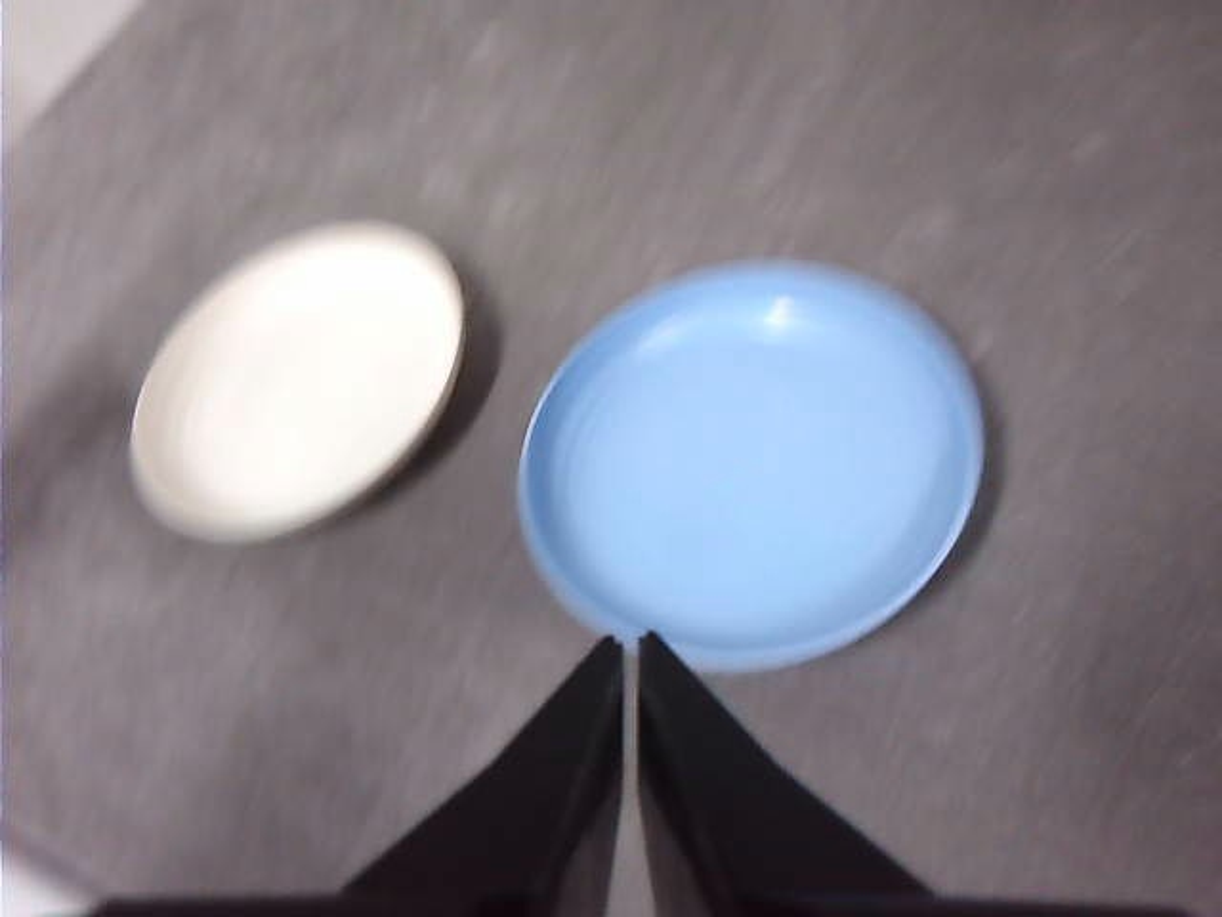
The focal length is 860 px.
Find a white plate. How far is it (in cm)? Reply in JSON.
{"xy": [296, 375], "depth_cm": 49.8}
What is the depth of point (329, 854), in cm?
36.4
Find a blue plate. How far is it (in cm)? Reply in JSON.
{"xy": [755, 461], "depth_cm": 39.3}
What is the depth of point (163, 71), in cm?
72.0
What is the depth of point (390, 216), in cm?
55.2
